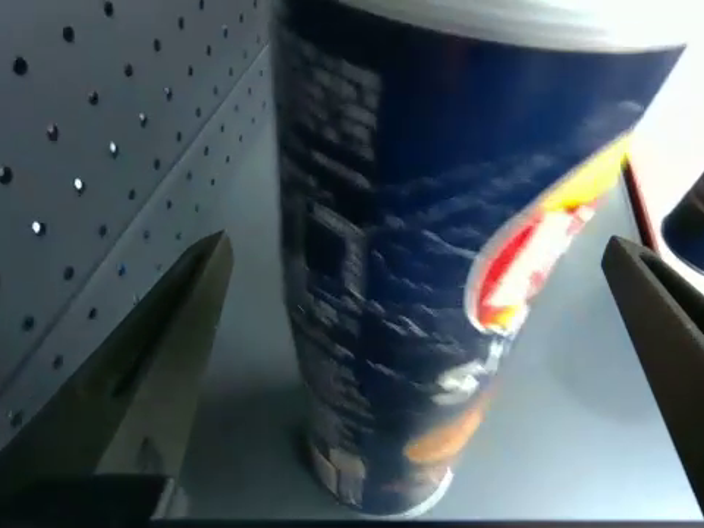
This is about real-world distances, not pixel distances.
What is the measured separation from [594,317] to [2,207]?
278 millimetres

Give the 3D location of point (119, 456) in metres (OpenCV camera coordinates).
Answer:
(-0.034, 0.029, 0.073)

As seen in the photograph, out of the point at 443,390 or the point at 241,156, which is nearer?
the point at 443,390

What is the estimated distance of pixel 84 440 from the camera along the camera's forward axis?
0.07 metres

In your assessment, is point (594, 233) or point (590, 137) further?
point (594, 233)

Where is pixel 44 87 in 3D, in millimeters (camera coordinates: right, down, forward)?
(-109, -63, 182)

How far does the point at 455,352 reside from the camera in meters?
0.10

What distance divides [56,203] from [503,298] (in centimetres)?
17.8

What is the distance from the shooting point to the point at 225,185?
34.5 centimetres

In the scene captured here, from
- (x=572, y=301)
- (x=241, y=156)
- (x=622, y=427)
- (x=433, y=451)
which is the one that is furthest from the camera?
(x=241, y=156)

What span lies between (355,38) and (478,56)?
0.01 meters

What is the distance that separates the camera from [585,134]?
0.06 m

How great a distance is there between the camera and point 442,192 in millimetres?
68

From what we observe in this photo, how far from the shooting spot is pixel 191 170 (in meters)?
0.30

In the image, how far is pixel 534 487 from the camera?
8.11 inches

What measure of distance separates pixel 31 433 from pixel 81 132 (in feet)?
0.54

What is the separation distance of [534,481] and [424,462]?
0.313 feet

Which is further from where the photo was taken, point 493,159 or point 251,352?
point 251,352

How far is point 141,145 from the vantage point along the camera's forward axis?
245 mm

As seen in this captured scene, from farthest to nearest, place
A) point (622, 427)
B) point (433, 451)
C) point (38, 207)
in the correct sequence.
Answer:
point (622, 427)
point (38, 207)
point (433, 451)

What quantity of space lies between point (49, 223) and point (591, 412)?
0.25 m

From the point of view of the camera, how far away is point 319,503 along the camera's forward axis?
20.2cm

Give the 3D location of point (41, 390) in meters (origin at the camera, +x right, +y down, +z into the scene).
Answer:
(-0.121, 0.050, 0.197)
